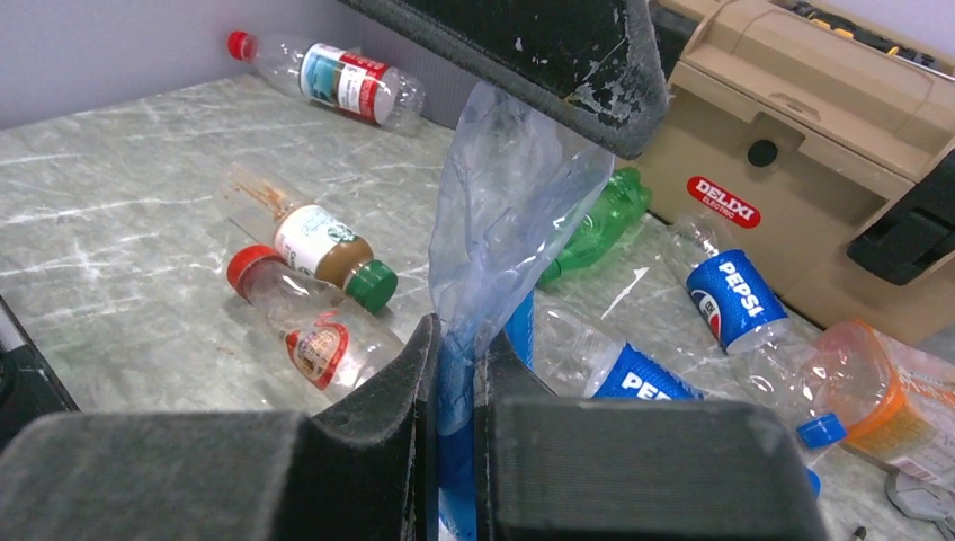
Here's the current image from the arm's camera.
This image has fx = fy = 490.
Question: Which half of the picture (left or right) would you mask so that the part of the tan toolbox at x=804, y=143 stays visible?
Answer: Left.

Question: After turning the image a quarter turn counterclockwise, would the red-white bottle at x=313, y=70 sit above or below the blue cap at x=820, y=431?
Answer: Below.

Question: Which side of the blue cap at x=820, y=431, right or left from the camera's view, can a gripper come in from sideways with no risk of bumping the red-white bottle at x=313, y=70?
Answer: Right.

